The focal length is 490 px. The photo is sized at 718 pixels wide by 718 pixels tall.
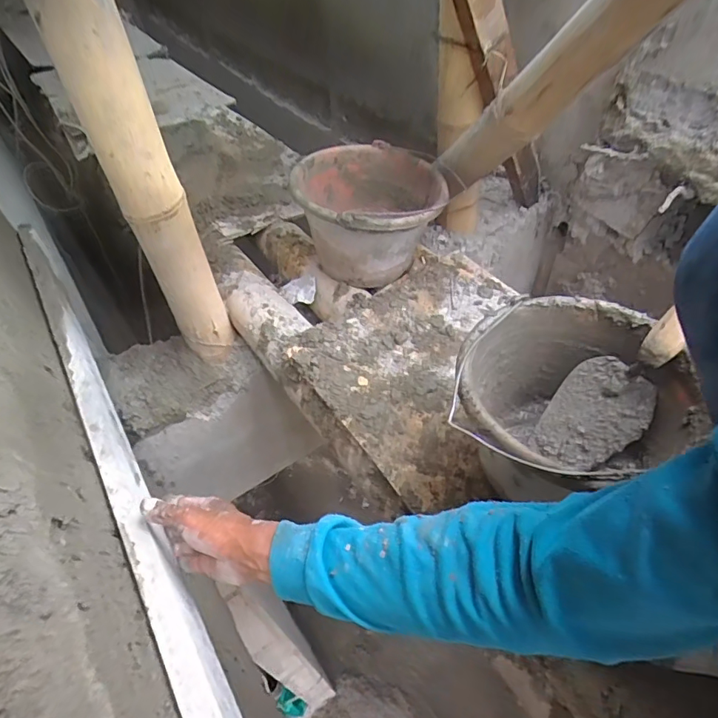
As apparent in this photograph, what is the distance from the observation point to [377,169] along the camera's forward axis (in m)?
0.85

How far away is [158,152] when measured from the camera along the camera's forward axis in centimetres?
60.3

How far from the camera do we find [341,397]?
67.1cm

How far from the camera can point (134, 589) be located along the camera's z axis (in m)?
0.44

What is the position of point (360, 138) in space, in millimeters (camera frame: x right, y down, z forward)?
(6, -720, 1603)

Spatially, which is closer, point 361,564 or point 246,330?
point 361,564

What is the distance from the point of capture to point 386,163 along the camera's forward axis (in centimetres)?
83.6

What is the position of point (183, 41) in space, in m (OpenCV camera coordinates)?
(-0.787, -1.426, 2.212)

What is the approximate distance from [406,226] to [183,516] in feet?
1.60

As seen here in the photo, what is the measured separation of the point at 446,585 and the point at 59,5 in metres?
0.61

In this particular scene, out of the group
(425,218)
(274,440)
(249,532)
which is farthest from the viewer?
(274,440)

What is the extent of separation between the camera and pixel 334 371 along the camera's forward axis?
0.70 meters

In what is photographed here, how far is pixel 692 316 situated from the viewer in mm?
252

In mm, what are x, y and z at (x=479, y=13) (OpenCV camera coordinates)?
(173, -497, 708)

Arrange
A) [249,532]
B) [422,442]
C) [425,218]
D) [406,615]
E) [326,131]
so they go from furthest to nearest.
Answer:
[326,131]
[425,218]
[422,442]
[249,532]
[406,615]

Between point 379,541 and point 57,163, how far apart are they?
8.024ft

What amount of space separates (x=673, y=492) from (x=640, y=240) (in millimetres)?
892

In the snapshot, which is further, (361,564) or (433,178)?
(433,178)

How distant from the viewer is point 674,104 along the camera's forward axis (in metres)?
0.81

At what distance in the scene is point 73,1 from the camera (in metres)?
0.47

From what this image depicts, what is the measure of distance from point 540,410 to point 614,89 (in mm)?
596

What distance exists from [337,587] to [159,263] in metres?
0.52

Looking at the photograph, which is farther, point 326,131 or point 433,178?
point 326,131
